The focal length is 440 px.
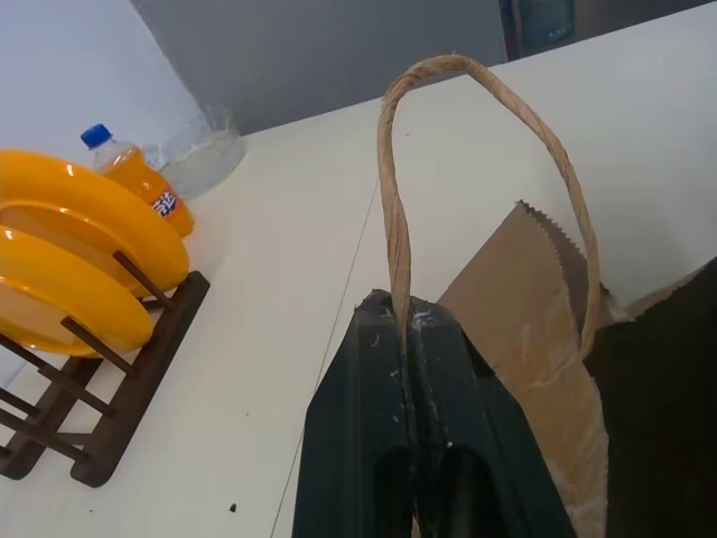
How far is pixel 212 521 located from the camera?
0.28 meters

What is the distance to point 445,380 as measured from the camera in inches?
2.58

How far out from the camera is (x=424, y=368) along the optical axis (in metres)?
0.07

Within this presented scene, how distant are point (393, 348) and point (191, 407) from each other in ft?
1.09

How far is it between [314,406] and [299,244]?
388mm

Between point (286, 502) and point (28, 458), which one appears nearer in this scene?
point (286, 502)

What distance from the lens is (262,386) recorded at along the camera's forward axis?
1.117 ft

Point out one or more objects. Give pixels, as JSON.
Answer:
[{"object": "cord handle", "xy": [392, 224]}]

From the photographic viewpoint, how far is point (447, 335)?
7.4 centimetres

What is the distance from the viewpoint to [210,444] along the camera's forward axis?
1.056ft

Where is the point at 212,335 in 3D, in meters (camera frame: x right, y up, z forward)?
(-0.134, -0.059, 0.406)

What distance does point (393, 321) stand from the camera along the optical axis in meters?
0.08

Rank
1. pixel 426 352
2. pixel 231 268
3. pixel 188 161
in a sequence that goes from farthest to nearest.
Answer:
pixel 188 161
pixel 231 268
pixel 426 352

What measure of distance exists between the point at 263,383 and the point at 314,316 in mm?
68

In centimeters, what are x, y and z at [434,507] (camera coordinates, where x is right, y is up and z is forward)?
(1.1, -3.4, 6.3)

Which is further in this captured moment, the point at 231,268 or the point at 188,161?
the point at 188,161

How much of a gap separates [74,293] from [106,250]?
0.07 m

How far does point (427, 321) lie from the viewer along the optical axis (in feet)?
0.25
